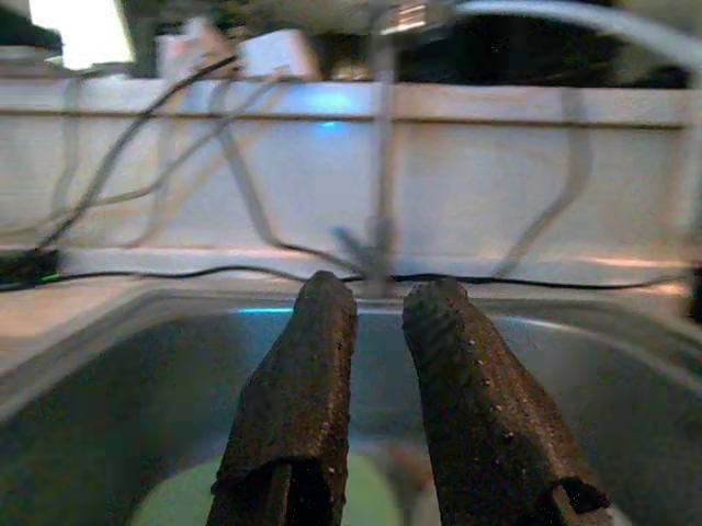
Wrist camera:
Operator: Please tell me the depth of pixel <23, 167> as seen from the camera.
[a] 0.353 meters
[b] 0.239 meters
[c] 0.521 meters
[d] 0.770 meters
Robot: c
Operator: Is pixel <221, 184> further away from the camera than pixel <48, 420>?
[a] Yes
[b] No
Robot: a
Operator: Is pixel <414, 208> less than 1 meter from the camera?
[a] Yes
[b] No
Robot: a
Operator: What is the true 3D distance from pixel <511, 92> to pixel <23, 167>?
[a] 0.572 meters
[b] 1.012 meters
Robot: a
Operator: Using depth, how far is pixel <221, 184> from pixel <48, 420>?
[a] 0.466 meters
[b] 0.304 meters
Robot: b
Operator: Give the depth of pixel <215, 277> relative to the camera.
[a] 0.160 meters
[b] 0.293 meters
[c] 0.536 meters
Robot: c
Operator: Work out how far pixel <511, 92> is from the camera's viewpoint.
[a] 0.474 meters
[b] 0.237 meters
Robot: a
